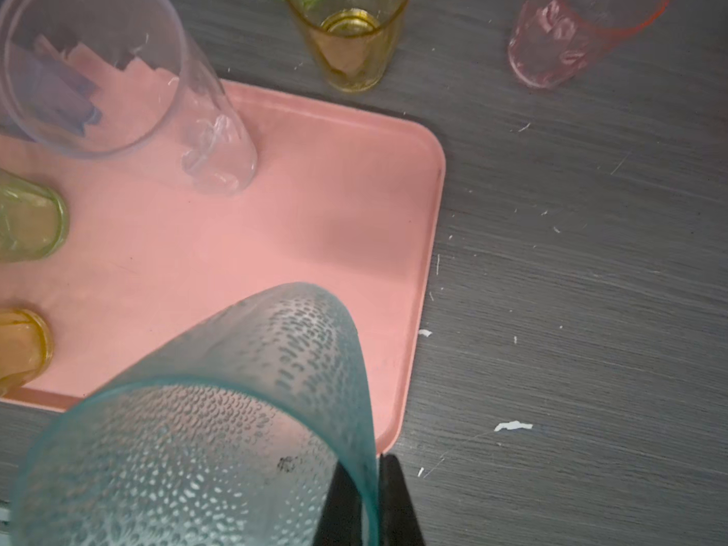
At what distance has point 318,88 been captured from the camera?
300 millimetres

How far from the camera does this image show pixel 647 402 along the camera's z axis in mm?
296

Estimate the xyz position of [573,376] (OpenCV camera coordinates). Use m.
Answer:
(0.189, 0.087, 0.298)

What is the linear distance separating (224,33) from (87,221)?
0.612 ft

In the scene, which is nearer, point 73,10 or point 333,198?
point 73,10

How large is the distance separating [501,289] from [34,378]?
39.8 centimetres

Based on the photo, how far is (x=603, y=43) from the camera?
0.708ft

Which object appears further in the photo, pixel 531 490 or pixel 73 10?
pixel 531 490

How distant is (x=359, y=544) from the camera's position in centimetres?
6.3

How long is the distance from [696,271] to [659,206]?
0.215 ft

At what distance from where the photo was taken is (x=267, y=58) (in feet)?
0.987

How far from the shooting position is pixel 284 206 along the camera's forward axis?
30.0 centimetres

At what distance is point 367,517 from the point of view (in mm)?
69

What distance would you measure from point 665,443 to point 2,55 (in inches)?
20.20

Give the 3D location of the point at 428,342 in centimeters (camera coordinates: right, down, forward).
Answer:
(5.8, 5.7, 30.0)

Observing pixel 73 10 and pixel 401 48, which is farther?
pixel 401 48

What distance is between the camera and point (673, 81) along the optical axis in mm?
292

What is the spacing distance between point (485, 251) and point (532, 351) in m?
0.094

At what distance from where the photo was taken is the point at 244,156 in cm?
26.6

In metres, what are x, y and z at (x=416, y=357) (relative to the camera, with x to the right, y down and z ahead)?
(0.047, 0.069, 0.301)

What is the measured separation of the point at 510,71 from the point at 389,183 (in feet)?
0.468
